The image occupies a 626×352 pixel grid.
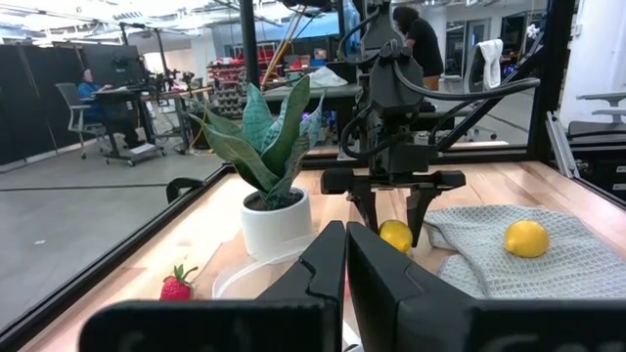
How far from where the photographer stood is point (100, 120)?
13.023 feet

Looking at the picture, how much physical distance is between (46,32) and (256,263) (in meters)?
5.491

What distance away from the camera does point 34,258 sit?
198.2 cm

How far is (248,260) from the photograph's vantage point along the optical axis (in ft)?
1.327

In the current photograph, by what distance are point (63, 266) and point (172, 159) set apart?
76.83 inches

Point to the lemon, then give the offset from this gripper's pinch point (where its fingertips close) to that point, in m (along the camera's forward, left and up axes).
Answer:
(395, 236), offset (0.256, -0.082, -0.046)

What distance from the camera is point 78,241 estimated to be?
2140mm

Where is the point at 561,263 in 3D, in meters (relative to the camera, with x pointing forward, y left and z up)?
(0.339, -0.267, -0.091)

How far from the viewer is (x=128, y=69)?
390.1 cm

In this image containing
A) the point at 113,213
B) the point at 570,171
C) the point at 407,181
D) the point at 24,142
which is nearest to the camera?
the point at 407,181

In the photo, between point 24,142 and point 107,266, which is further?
point 24,142

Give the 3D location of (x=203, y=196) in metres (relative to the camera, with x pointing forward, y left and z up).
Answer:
(0.622, 0.220, -0.032)

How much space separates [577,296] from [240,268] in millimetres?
349

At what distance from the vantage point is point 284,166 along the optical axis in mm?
401

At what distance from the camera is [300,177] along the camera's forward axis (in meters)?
0.699

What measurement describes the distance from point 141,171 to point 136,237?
334.6 centimetres

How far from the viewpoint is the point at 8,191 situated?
3.184 meters

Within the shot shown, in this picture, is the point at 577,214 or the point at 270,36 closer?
the point at 577,214

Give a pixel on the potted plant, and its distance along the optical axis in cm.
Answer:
(274, 211), 39.2 cm
